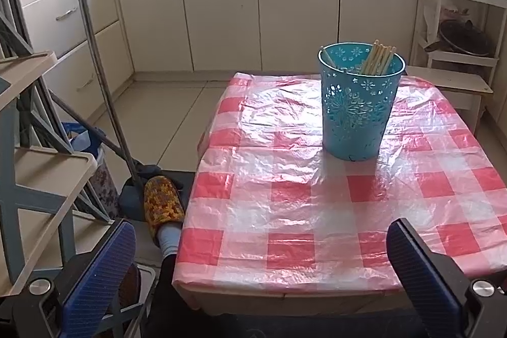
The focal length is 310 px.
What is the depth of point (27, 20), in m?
0.856
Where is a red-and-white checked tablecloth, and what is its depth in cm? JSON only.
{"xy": [312, 205], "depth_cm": 41.8}
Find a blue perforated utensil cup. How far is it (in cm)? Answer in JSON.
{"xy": [359, 103], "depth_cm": 41.8}
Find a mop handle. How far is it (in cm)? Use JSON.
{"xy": [96, 59], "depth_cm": 59.8}
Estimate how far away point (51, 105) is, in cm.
50.6
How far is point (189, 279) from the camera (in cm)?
32.2
